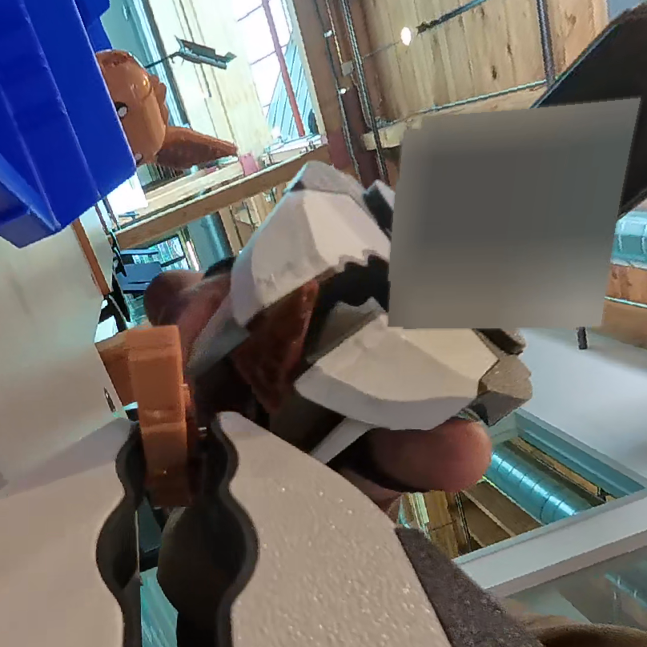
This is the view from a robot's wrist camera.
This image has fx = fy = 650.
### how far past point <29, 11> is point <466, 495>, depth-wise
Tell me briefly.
It's 4.60 meters deeper.

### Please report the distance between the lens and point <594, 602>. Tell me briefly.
I'd estimate 2.37 meters.

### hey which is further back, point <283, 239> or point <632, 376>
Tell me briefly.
Point <632, 376> is the farther one.

